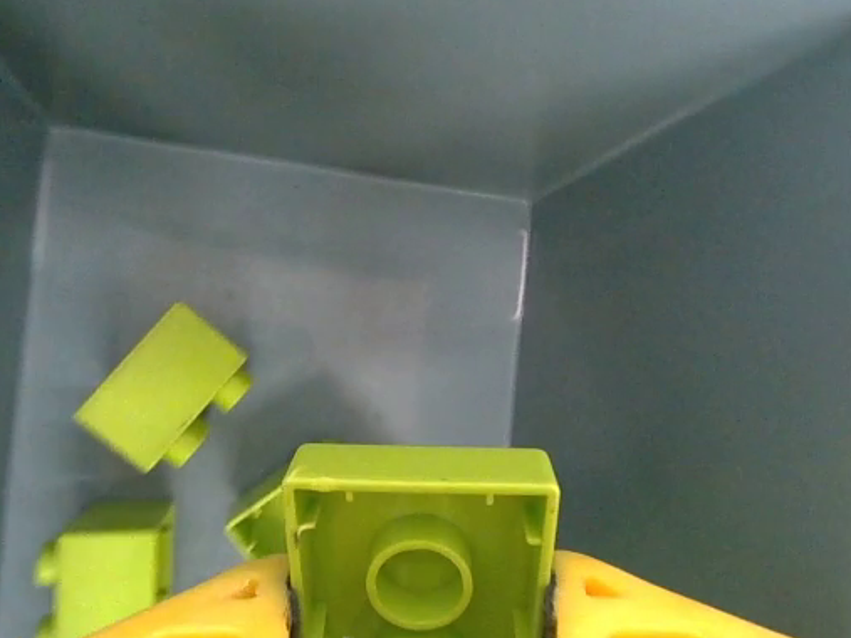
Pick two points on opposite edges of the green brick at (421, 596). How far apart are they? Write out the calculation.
Real span ≈ 2.8 cm
Edges: (299, 596), (542, 596)
Span in the image = 542 - 299 = 243 px
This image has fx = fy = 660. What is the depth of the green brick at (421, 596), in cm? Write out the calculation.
Distance = focal length × real span / span in the image = 660 × 2.8 / 243 = 7.6 cm
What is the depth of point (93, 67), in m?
0.127
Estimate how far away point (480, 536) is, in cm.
7.8
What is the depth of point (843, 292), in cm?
8.9
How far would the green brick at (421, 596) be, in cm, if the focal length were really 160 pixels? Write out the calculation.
Distance = focal length × real span / span in the image = 160 × 2.8 / 243 = 1.8 cm
